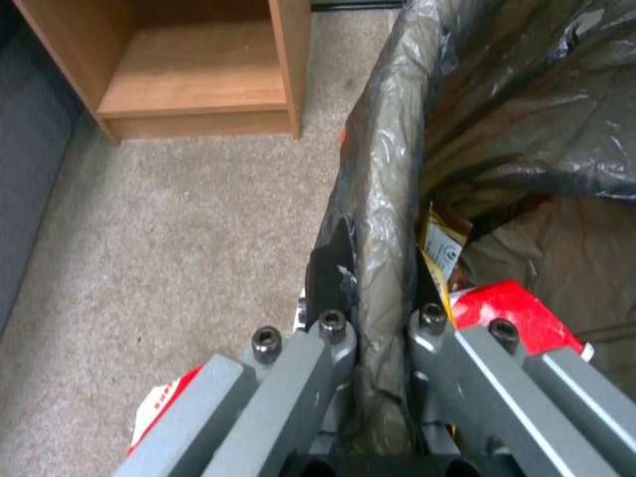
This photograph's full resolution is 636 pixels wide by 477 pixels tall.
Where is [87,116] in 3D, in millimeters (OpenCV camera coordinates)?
(-516, -212, 718)

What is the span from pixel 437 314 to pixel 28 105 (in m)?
0.787

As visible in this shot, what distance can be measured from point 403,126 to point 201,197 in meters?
0.558

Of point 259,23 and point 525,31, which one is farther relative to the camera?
point 259,23

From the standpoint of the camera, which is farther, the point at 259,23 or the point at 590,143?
the point at 259,23

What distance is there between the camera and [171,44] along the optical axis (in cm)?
68.4

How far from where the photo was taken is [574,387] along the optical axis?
6.9 centimetres

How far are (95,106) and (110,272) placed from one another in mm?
254

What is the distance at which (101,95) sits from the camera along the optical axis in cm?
63.1

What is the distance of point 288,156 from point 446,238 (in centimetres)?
41.6

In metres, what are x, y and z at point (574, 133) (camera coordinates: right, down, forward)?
(0.161, -0.052, 0.201)

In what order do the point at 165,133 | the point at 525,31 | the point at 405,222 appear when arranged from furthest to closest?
1. the point at 165,133
2. the point at 525,31
3. the point at 405,222

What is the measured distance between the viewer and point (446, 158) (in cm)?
22.2

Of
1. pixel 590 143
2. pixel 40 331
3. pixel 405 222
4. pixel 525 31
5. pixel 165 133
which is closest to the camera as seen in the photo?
pixel 405 222

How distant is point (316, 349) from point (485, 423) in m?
0.041

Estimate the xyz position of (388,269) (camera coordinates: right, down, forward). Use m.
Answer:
(0.020, 0.006, 0.092)

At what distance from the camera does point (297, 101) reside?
609 mm

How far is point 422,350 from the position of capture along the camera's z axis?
0.303ft

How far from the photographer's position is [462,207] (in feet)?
0.852

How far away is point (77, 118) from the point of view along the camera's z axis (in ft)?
2.335

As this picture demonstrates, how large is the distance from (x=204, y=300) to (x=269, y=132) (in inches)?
11.00

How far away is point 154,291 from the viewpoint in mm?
536

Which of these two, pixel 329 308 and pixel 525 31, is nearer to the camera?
pixel 329 308
